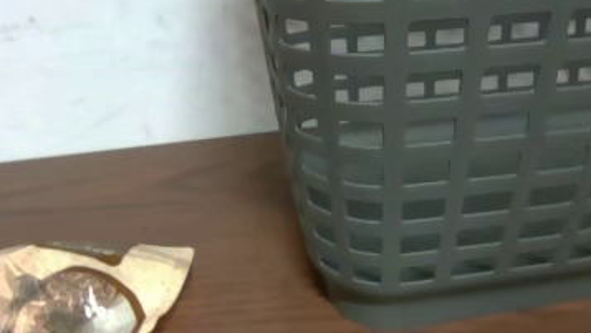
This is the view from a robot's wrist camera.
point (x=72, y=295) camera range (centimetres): 33
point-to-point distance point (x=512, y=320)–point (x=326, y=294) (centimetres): 12
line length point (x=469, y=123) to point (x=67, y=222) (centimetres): 37
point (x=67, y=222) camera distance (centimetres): 48
